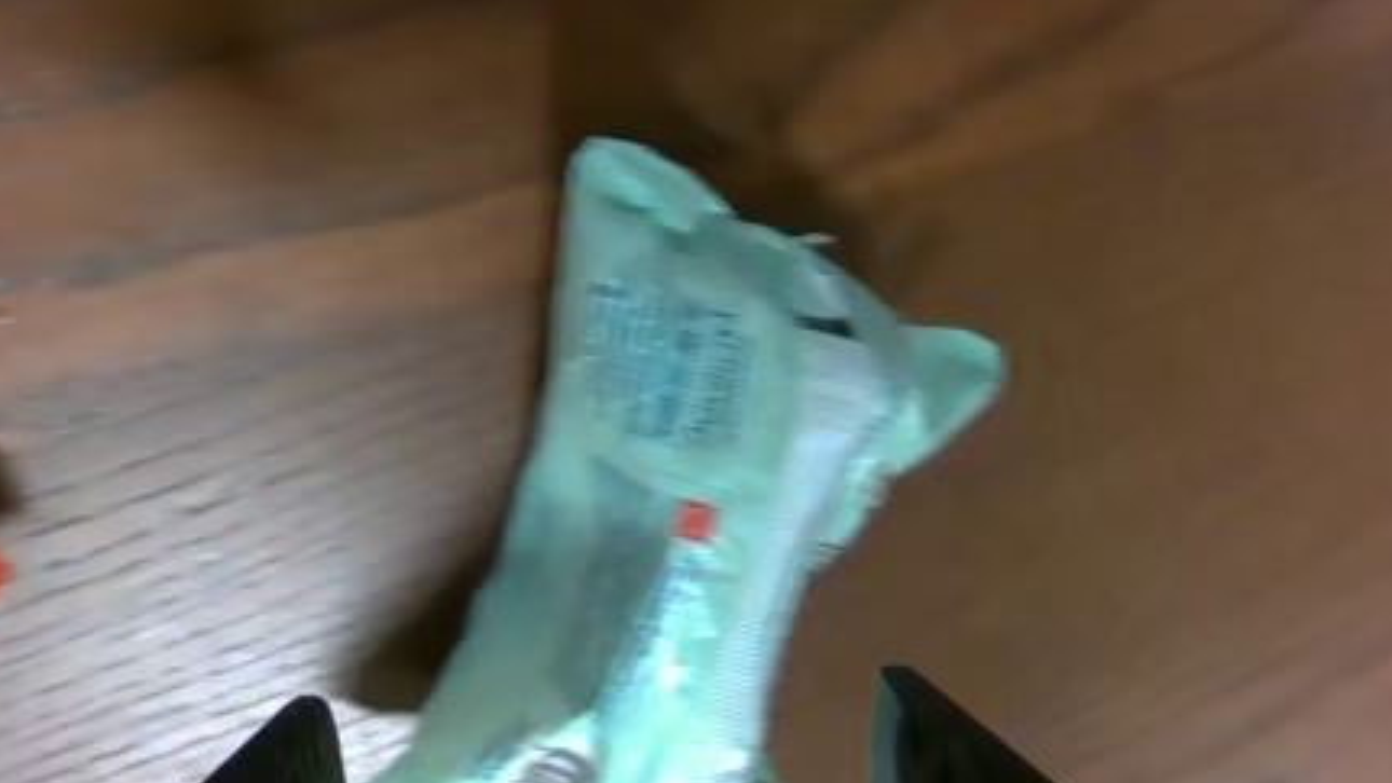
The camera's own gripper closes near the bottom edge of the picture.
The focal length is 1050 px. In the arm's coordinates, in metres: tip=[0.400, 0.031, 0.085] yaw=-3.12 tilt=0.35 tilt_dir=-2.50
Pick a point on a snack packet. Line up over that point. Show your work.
Snack packet: pixel (749, 393)
Spot straight below the gripper: (424, 473)
Error right in the picture: about 0.038 m
Error up in the picture: about 0.023 m
Picture right, in the arm's axes = (cos(yaw), sin(yaw)) = (cos(-3.12), sin(-3.12)) = (-1.000, -0.022)
Picture up, in the arm's axes = (-sin(yaw), cos(yaw)) = (0.022, -1.000)
Move = error right * picture right + error up * picture up = 0.038 * (-1.000, -0.022) + 0.023 * (0.022, -1.000) = (-0.037, -0.024) m
Goal = tip + move = (0.400, 0.031) + (-0.037, -0.024) = (0.363, 0.007) m
Length of the move = sqrt((-0.037)^2 + (-0.024)^2) = 0.044 m
Lined up to begin with (within 0.02 m)? 0.044 >= 0.02, so no
